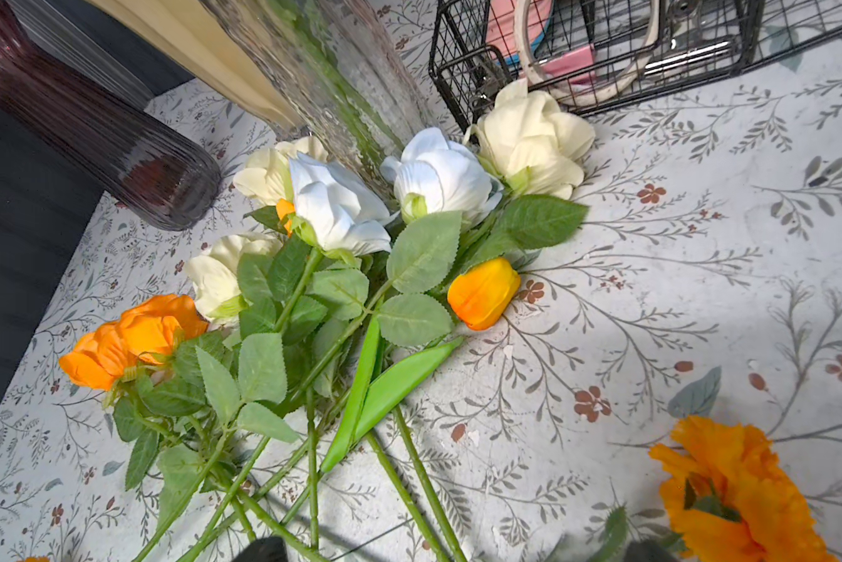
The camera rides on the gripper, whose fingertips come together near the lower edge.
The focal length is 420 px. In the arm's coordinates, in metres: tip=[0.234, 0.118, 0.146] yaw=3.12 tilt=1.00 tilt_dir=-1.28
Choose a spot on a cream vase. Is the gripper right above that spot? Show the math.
Cream vase: pixel (169, 17)
Going straight down, the gripper lands at: (581, 555)
Offset right in the picture ≈ -0.207 m
Offset up in the picture ≈ 0.302 m
Picture right, in the arm's axes = (cos(yaw), sin(yaw)) = (cos(3.12), sin(3.12)) = (-1.000, 0.022)
Picture up, in the arm's axes = (-sin(yaw), cos(yaw)) = (-0.022, -1.000)
Move = offset right · picture right + offset up · picture up = -0.207 · (-1.000, 0.022) + 0.302 · (-0.022, -1.000) = (0.200, -0.307) m
Target = tip + move = (0.234, 0.118) + (0.200, -0.307) = (0.434, -0.189) m
Length of the move = √(0.200² + (-0.307)²) = 0.366 m
Lined up (within 0.02 m)? 0.366 ≥ 0.02, so no
